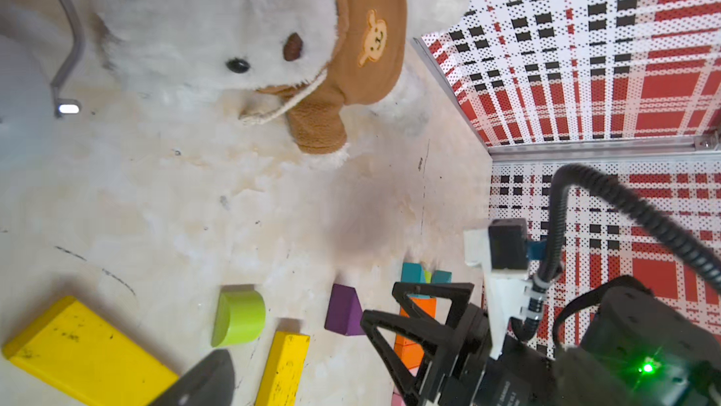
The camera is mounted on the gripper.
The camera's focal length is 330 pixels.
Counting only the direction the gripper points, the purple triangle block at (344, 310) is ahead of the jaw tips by 174 mm.
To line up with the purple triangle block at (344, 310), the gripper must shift left.
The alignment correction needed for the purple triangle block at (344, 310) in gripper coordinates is 48 mm to the left and 167 mm down.
